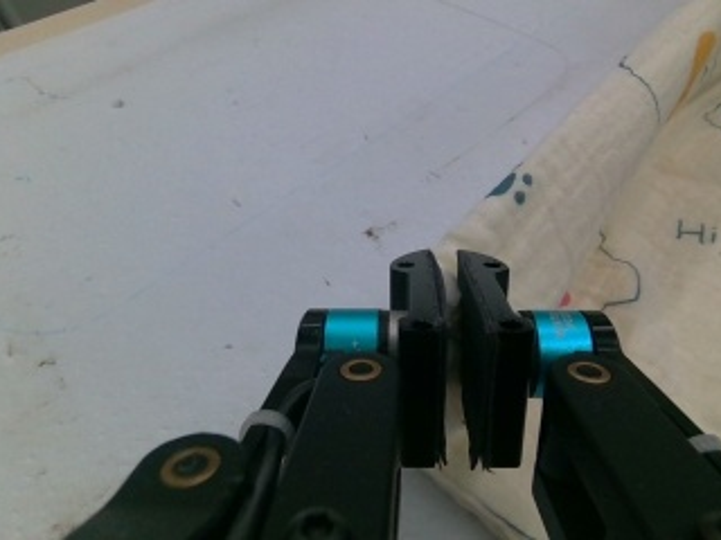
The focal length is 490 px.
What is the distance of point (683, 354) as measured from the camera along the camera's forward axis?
0.479 ft

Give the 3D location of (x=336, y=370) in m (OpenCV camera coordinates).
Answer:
(-0.003, 0.015, 0.071)

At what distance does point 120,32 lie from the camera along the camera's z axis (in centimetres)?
29.9

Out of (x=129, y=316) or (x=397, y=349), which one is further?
(x=129, y=316)

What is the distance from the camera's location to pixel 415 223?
0.19m

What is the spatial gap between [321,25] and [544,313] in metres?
0.27

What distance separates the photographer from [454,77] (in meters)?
0.25

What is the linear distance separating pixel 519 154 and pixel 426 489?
14.7 centimetres

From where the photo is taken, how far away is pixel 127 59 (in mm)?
278

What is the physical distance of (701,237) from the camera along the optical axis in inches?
6.77

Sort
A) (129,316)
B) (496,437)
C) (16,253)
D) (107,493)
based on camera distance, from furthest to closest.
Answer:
(16,253) > (129,316) > (107,493) > (496,437)

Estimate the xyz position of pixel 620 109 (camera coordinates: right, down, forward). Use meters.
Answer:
(0.082, -0.051, 0.147)

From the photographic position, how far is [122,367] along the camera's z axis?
0.518 ft

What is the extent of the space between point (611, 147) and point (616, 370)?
98 millimetres

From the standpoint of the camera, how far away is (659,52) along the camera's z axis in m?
0.16

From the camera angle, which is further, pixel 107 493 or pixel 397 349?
pixel 107 493

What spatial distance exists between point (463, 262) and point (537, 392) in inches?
1.30

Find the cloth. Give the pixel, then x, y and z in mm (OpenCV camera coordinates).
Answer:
(708,226), at (132, -17, 175)
